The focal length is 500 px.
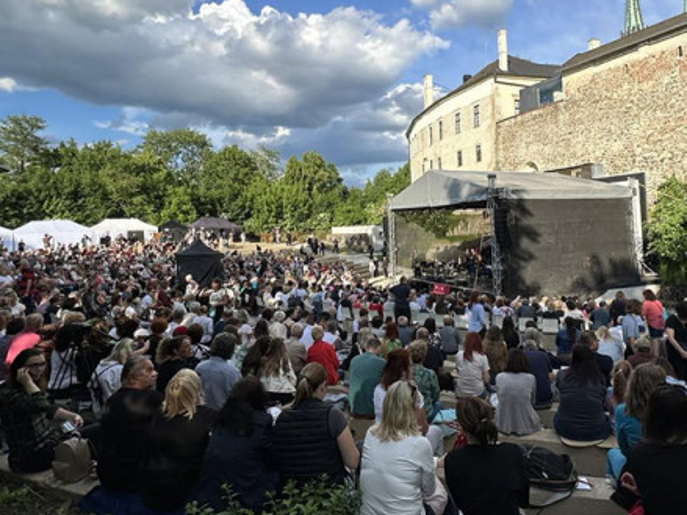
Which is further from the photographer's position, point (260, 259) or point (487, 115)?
point (487, 115)

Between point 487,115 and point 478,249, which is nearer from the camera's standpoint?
point 478,249

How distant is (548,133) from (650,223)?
42.7ft

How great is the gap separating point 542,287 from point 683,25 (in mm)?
16107

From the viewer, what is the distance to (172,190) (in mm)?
54008

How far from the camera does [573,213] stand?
627 inches

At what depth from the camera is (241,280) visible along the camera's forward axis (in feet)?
59.8

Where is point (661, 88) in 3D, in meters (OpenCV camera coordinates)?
(15.75, -8.39, 22.22)

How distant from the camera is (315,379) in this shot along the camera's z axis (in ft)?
11.5

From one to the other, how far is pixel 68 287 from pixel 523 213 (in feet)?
44.7

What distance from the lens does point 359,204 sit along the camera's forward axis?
55.8 meters

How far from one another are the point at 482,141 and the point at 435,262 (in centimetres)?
1599

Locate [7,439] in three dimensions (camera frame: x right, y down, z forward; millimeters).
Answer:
(-2739, 1509, 4678)

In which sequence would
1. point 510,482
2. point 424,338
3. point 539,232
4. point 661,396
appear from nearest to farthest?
point 661,396 → point 510,482 → point 424,338 → point 539,232

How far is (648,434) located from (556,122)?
2975cm

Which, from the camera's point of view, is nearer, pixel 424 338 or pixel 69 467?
pixel 69 467

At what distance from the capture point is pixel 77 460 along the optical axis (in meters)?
4.49

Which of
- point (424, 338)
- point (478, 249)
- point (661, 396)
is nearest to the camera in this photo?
point (661, 396)

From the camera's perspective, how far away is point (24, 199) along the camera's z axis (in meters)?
48.3

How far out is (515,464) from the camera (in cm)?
276

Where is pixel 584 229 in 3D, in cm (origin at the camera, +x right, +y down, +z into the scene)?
(841, -98, 1610)

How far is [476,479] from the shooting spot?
2.77m

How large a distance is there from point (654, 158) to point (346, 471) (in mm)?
25253
